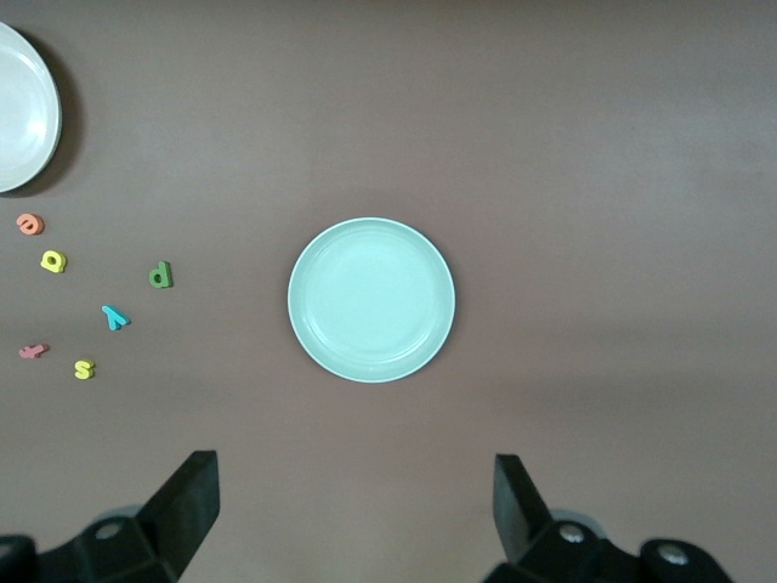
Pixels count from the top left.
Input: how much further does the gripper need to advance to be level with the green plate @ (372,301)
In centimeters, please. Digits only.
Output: 41.3
